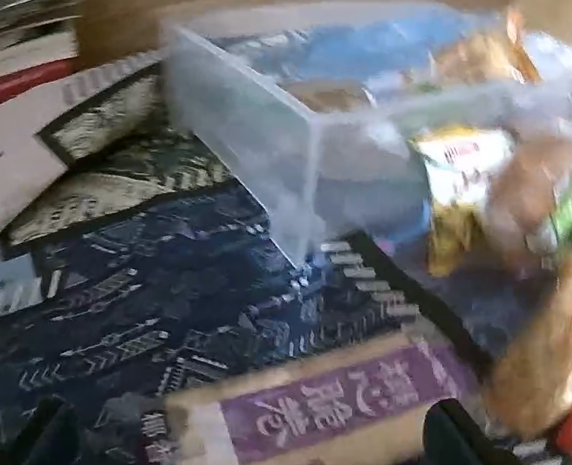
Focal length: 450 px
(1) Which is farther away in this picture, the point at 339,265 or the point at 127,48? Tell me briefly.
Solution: The more distant is the point at 127,48.
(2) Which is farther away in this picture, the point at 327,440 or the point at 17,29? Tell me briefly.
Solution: The more distant is the point at 17,29.
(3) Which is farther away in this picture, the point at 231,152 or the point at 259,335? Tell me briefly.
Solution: The more distant is the point at 231,152.
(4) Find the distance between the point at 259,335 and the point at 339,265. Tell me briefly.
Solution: roughly 5.6 cm
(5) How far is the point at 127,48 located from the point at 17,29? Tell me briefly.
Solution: Close to 13.9 cm.
